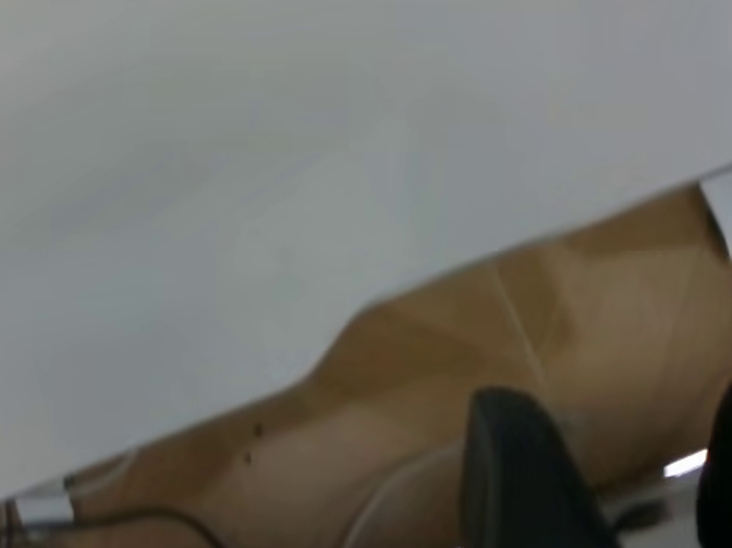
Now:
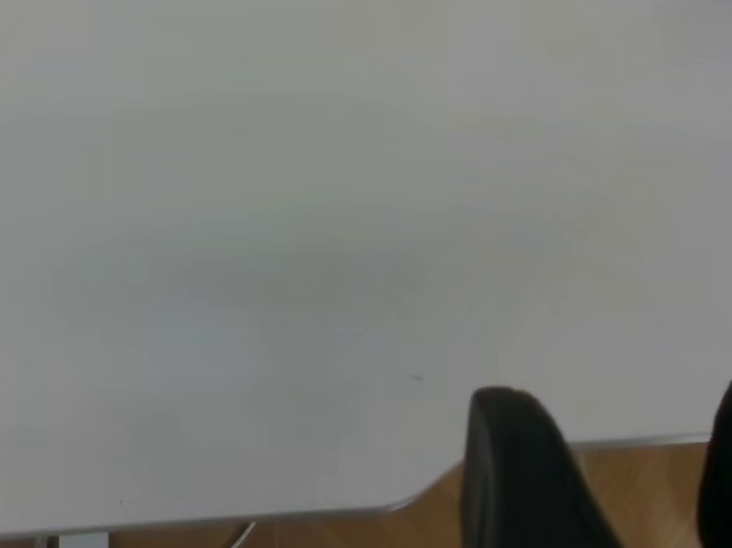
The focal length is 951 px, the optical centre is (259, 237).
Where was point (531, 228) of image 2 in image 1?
[364, 60]
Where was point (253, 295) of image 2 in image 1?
[96, 211]
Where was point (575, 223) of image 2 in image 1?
[406, 43]
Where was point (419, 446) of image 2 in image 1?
[304, 318]
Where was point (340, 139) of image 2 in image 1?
[143, 13]
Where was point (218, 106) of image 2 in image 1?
out of view
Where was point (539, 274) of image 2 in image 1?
[382, 108]
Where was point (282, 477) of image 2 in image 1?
[177, 390]
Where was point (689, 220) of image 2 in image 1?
[516, 9]
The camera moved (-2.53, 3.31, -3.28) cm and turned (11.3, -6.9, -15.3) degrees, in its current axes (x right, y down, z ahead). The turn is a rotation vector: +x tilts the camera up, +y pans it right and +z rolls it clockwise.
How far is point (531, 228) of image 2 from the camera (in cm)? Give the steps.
Same point in image 1: (364, 60)
Lens distortion: small
With the camera's turn undone = (364, 60) rotated by (-11.3, 6.9, 15.3) degrees = (498, 295)
Parallax in y = 295 - 228 = 67 px
Pixels from centre = 295 - 237 = 58 px
Depth = (focal length * move down - pixels from centre * move ahead) / parallax = (951 * 3.31 - 58 * (-3.28)) / 67 = (3147.81 - (-190.24)) / 67 = 3338.05 / 67 = 49.8 cm
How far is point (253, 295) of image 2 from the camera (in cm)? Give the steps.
Same point in image 1: (96, 211)
Lens distortion: small
With the camera's turn undone = (96, 211) rotated by (-11.3, 6.9, 15.3) degrees = (198, 370)
Parallax in y = 370 - 295 = 75 px
Pixels from centre = 370 - 237 = 133 px
Depth = (focal length * move down - pixels from centre * move ahead) / parallax = (951 * 3.31 - 133 * (-3.28)) / 75 = (3147.81 - (-436.24)) / 75 = 3584.05 / 75 = 47.8 cm
